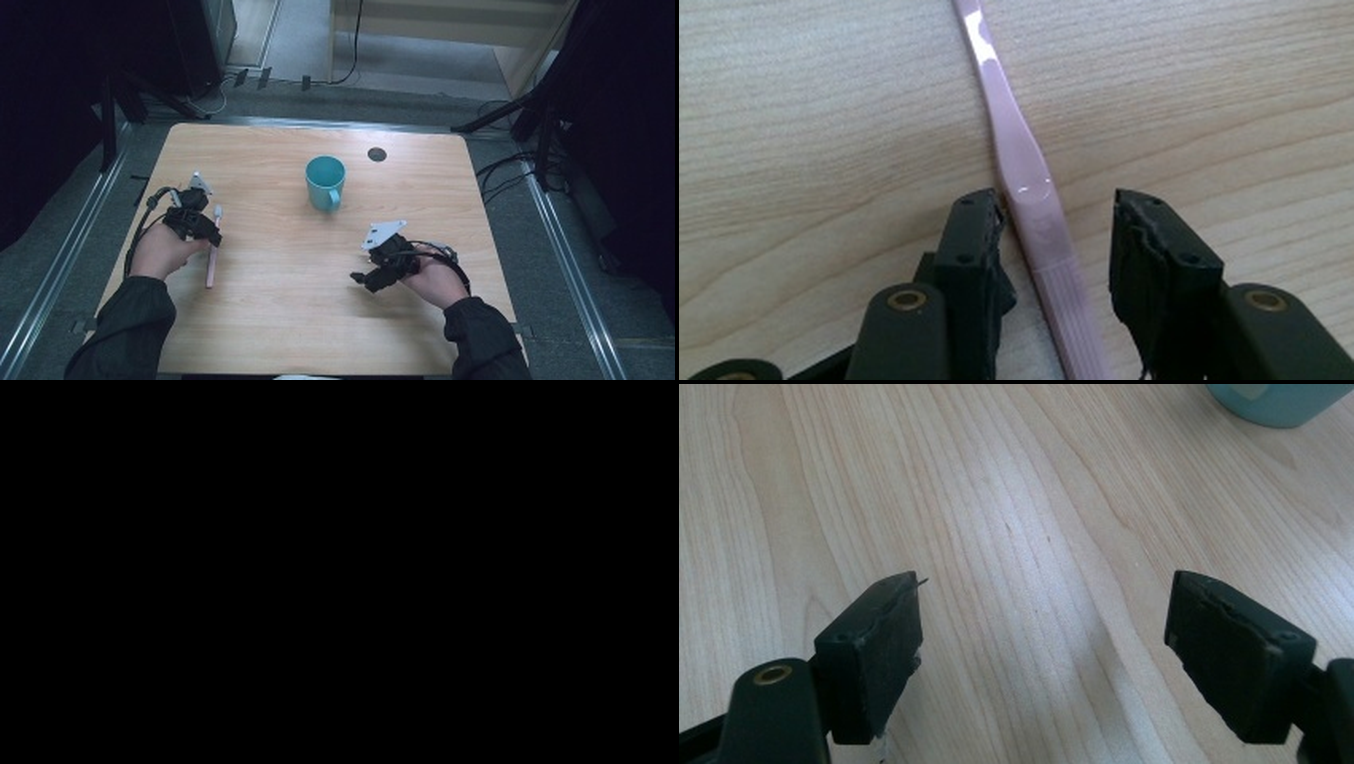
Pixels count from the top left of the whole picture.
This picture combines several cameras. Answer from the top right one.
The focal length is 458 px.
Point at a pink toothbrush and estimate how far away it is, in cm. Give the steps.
Pixel: (1035, 195)
Opposite edges: (1017, 228), (1063, 213)
Apparent size = √((1063 - 1017)² + (228 - 213)²) = 48 px
Real size ≈ 1.3 cm
Depth = focal length · real size / apparent size = 458 · 1.3 / 48 = 12.4 cm
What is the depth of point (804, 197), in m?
0.113
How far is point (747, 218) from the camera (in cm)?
11.2
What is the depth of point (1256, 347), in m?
0.062
